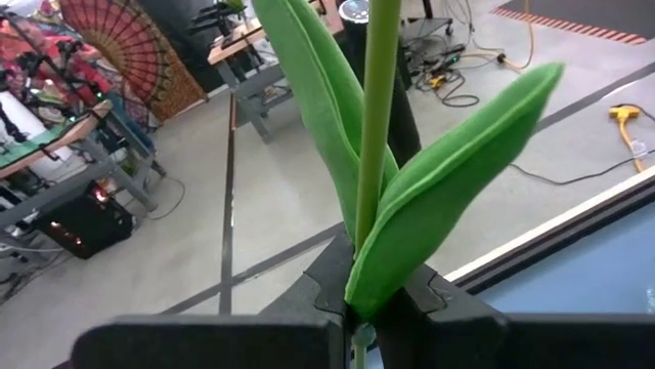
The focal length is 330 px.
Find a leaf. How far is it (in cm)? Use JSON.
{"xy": [431, 193], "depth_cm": 6.5}
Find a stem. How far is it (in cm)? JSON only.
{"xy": [381, 90], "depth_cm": 6.5}
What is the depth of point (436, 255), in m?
1.450
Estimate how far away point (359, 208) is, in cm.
7.9
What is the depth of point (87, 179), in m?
2.527
